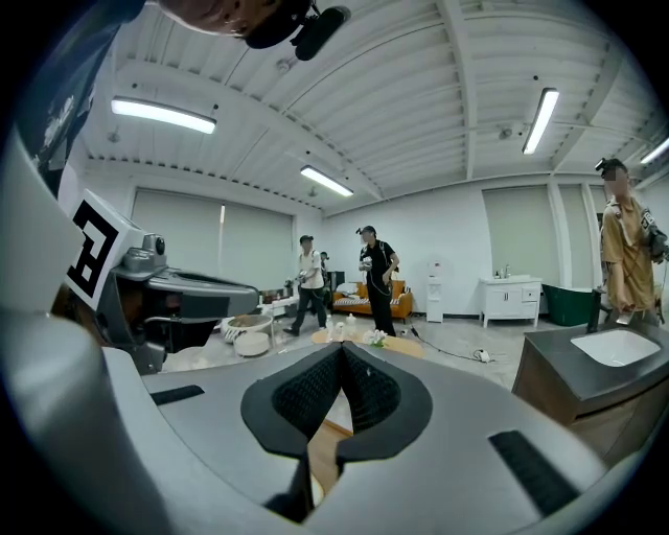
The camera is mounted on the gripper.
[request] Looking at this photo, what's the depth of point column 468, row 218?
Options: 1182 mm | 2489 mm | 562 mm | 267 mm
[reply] 2489 mm
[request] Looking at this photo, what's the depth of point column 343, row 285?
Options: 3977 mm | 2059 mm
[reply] 3977 mm
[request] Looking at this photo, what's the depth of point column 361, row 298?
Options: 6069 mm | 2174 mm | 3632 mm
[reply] 3632 mm
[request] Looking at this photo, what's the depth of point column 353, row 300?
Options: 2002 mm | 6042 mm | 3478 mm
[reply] 3478 mm
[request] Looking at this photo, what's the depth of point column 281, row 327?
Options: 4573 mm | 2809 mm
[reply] 2809 mm
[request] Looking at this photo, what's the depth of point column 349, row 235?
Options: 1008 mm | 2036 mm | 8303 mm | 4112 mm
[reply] 4112 mm
